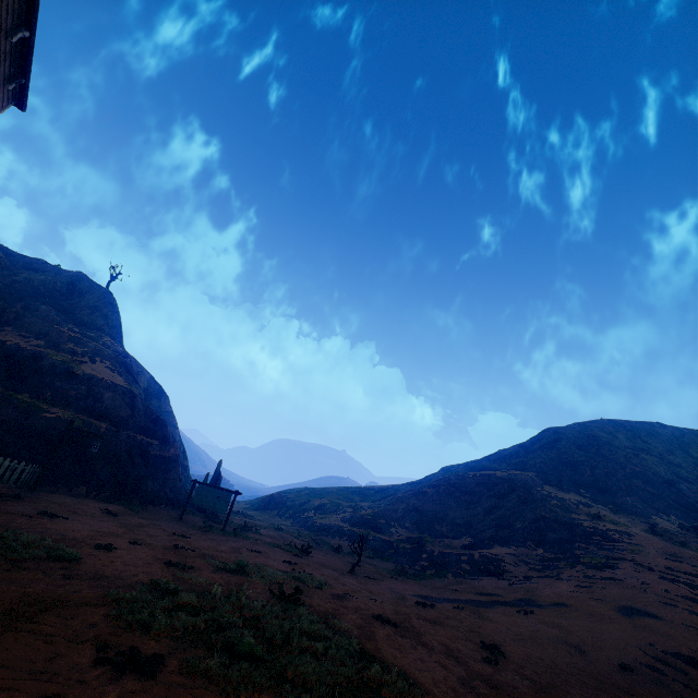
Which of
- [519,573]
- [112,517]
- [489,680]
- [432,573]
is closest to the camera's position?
[489,680]

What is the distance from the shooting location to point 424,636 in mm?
9328

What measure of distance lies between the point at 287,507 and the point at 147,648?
154 ft

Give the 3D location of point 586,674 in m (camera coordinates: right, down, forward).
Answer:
(6.48, 8.89, 9.53)

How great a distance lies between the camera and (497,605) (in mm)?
14461

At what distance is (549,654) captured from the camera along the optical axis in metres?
10.2

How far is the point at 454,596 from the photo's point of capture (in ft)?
52.1

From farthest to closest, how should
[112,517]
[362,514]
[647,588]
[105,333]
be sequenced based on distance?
[105,333]
[362,514]
[647,588]
[112,517]

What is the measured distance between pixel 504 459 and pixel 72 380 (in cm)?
4860

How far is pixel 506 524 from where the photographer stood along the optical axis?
28734 millimetres

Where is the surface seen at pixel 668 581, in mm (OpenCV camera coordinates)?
(15510, 11321, 16969)

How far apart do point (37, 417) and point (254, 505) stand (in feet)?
134

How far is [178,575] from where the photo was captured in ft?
28.2

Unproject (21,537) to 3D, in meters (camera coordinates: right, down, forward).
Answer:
(-7.24, 4.16, 7.71)

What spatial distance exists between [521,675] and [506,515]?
81.3 ft

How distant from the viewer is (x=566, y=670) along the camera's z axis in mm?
9438

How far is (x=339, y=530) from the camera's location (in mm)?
32750

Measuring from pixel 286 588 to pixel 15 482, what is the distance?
1301 centimetres

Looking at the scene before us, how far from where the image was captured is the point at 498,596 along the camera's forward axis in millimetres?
16234

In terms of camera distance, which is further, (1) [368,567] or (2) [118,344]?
(2) [118,344]

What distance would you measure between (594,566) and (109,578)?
23.4 metres

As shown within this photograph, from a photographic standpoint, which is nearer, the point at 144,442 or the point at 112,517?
the point at 112,517

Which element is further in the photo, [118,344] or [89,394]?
[118,344]
